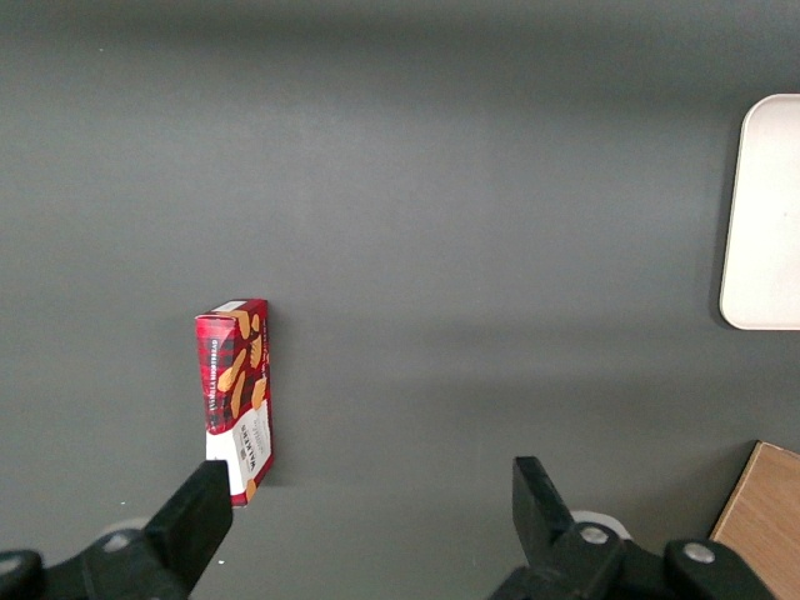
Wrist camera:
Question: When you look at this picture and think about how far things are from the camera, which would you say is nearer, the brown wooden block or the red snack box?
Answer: the red snack box

